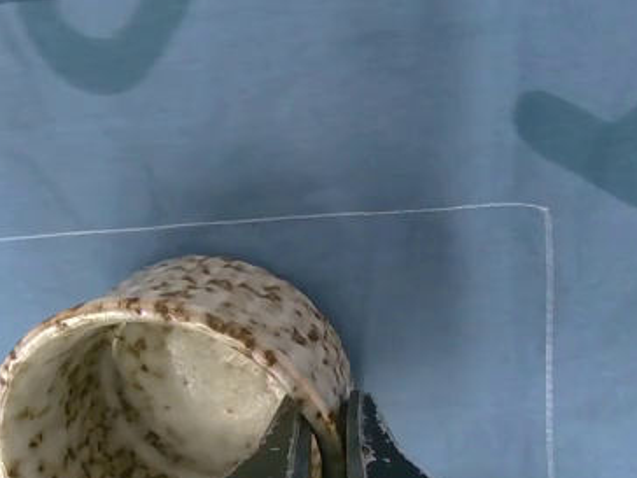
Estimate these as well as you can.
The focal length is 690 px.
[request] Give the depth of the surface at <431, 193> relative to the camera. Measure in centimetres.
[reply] About 14.1 cm.
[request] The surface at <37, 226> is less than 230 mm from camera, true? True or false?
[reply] True.
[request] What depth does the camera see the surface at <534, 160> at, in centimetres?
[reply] About 13.4 cm.
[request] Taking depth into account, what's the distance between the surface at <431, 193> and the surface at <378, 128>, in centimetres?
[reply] About 1.7 cm.
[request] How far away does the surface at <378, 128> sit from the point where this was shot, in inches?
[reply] About 5.4 in.
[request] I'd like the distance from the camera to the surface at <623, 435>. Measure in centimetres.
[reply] About 15.6 cm.
